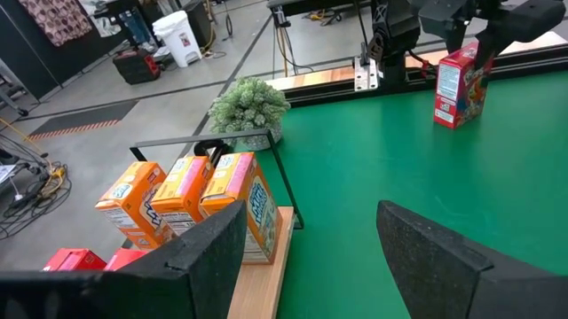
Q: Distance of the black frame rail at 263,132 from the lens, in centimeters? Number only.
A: 31.8
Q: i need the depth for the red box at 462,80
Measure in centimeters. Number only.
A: 43.5
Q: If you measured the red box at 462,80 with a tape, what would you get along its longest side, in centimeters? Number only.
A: 13.3
